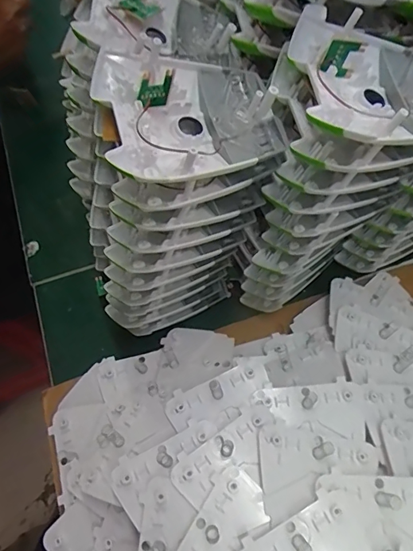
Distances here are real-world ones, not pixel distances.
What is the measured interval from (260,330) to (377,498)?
6.98 inches

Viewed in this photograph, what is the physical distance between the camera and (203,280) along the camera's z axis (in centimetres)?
39.4

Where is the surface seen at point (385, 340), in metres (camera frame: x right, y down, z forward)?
(0.155, 0.057, 0.382)

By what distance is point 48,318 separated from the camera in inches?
17.87

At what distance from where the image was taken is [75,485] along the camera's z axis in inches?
13.74

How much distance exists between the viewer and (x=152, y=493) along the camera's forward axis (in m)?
0.307

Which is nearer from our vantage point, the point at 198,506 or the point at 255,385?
the point at 198,506

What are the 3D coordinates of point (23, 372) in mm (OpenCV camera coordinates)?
(-370, 196, 887)

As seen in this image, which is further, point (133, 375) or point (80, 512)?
point (133, 375)

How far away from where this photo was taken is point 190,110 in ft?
0.933

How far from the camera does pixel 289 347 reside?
1.310ft

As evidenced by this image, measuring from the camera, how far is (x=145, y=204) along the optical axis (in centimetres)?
27.0

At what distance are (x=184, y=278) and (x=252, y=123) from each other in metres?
0.135

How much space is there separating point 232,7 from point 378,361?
30.6 centimetres

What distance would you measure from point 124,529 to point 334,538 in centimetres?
15.2

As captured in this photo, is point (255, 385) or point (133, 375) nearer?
point (255, 385)

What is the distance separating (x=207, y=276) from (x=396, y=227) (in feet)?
0.568

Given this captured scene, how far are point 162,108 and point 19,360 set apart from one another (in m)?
0.711

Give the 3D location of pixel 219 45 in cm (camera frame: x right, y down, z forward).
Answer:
(1.0, -17.2, 32.8)

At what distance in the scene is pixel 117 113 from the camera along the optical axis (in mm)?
264

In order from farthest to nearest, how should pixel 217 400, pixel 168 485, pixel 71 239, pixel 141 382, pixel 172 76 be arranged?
pixel 71 239
pixel 141 382
pixel 217 400
pixel 168 485
pixel 172 76

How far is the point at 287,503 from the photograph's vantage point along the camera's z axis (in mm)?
296

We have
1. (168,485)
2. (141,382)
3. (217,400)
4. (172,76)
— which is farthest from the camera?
(141,382)
